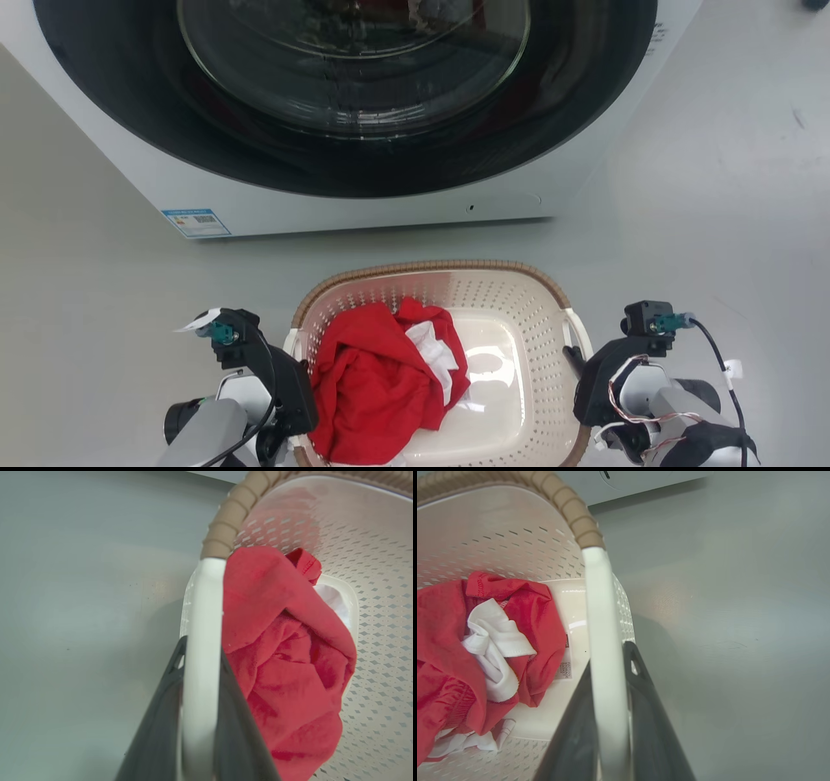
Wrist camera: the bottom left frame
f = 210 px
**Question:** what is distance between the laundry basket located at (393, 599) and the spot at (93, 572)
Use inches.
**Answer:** 12.4 inches

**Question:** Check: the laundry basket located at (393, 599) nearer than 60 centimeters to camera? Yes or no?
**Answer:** yes

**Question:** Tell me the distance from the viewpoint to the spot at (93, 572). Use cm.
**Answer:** 20.0 centimeters

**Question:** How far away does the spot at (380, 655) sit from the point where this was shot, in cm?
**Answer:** 25.2 centimeters

